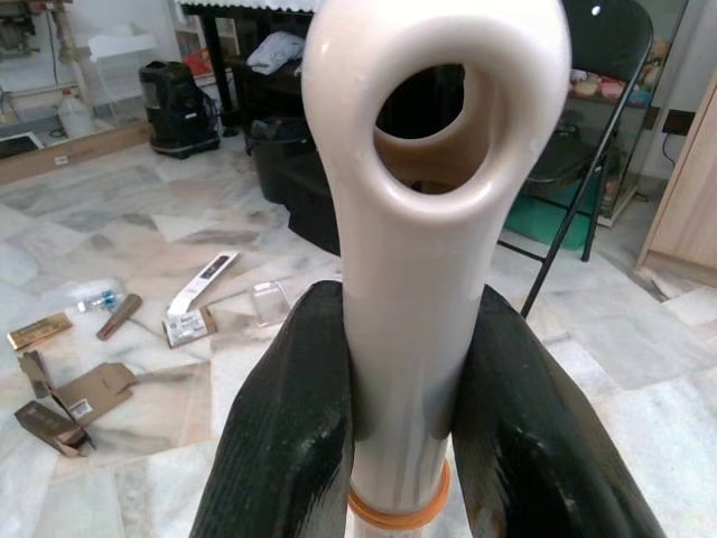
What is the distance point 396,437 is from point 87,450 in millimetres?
1111

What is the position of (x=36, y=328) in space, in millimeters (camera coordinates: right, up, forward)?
(-898, -172, 1240)

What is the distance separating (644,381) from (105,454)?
1.211m

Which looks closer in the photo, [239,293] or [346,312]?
[346,312]

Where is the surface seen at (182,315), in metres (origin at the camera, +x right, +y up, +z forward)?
(-0.492, -0.133, 1.226)

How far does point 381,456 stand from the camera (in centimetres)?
8.4

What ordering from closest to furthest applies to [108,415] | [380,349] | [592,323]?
[380,349], [108,415], [592,323]

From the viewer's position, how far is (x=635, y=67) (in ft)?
3.560

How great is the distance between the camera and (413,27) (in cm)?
7.8

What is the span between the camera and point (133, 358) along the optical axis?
1.159 meters

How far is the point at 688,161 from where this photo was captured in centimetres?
121.5

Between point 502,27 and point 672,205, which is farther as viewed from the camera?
point 672,205

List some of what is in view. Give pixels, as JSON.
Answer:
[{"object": "cream broom handle", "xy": [420, 280]}]

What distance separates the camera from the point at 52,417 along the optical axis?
0.969 metres

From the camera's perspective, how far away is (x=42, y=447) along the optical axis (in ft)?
3.159

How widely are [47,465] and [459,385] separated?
115.5cm

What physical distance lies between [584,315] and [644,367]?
0.655ft

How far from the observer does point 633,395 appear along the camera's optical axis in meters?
1.028
